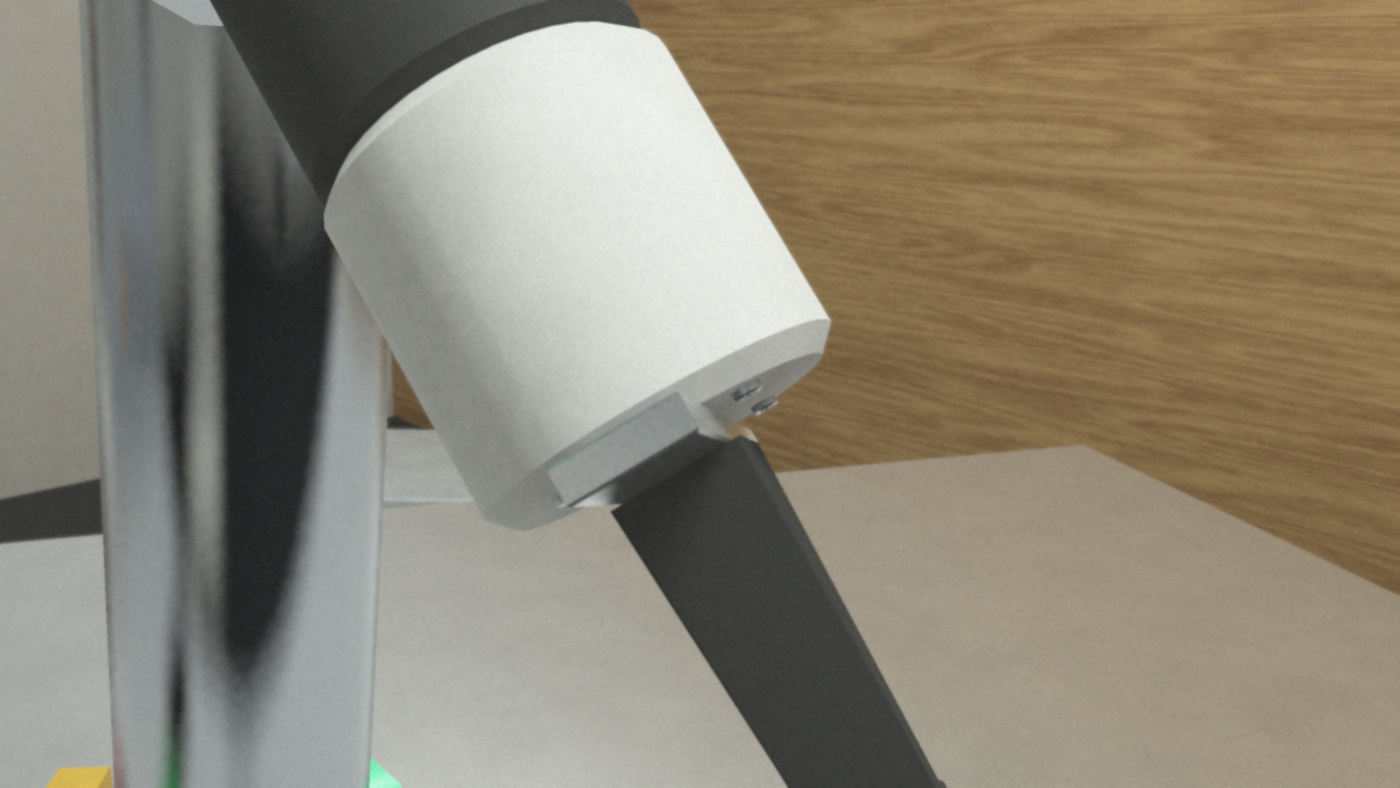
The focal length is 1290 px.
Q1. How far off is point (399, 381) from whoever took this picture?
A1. 4.31 m

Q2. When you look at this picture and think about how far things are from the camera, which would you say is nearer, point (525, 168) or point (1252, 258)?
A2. Point (525, 168)

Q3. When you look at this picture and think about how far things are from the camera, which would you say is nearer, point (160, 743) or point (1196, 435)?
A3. Point (160, 743)

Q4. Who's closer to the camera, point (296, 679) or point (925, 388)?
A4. Point (296, 679)

